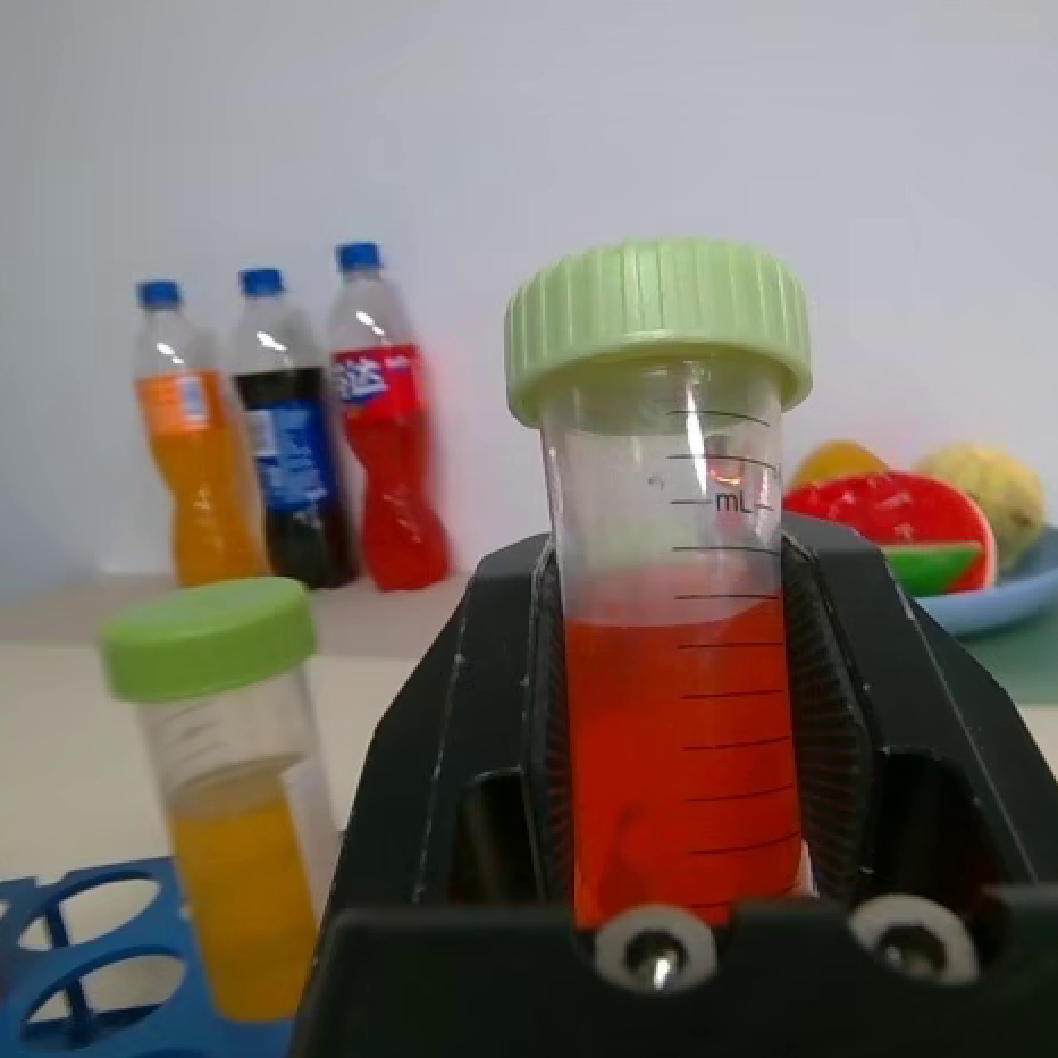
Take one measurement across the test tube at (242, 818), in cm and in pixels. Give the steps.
True size ~ 8.0 cm
Edge pixels: (197, 589), (282, 1015)
Apparent size = sqrt((282 - 197)**2 + (1015 - 589)**2) = 434 px
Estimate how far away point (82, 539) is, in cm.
84.3
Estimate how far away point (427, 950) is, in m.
0.057
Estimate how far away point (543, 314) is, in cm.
8.8
